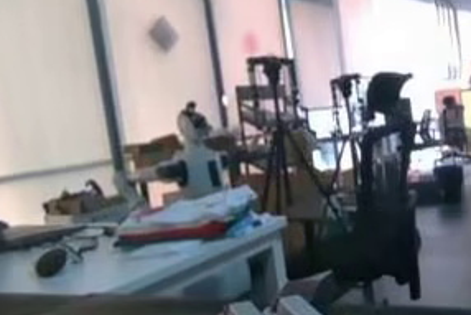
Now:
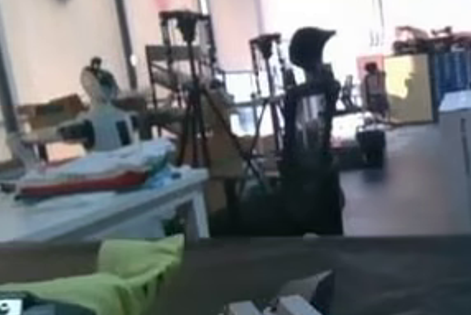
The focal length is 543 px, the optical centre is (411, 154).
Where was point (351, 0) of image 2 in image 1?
[429, 35]
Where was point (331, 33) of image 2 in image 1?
[408, 77]
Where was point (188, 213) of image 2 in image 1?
[268, 260]
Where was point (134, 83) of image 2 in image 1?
[225, 121]
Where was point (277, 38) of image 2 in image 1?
[356, 78]
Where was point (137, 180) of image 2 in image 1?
[220, 229]
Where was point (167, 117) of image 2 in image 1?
[254, 154]
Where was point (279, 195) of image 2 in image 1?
[356, 236]
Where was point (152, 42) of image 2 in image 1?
[241, 82]
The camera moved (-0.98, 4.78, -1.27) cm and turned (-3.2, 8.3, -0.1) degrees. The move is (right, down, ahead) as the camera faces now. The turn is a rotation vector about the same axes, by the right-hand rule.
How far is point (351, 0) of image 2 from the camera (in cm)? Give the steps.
In image 1: (429, 35)
Lens distortion: small
Without the rotation = (429, 35) rotated by (3.2, -8.3, 0.1) degrees = (350, 2)
Shift in y = 2 - 0 = 2 px, too small to triangulate
Depth: about 669.5 cm
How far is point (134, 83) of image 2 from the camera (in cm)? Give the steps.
In image 1: (225, 121)
Lens distortion: small
Without the rotation = (225, 121) rotated by (3.2, -8.3, 0.1) degrees = (131, 87)
Shift in y = 87 - 83 = 4 px, too small to triangulate
Depth: about 486.2 cm
